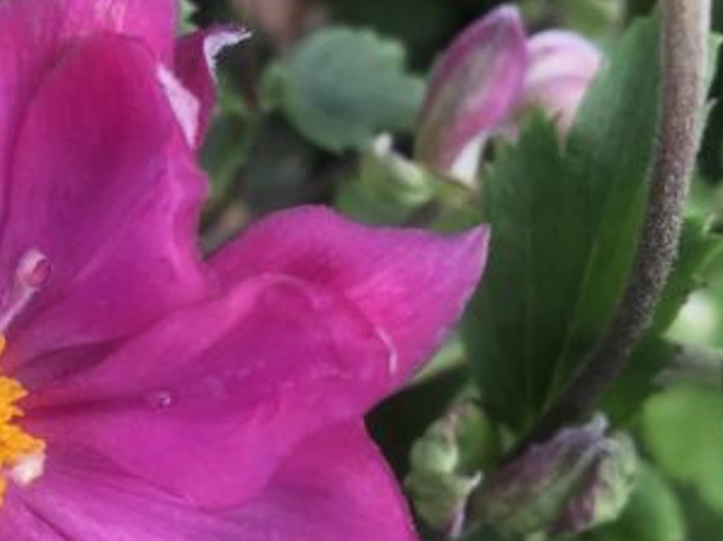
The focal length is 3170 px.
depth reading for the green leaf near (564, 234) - 23.8 cm.
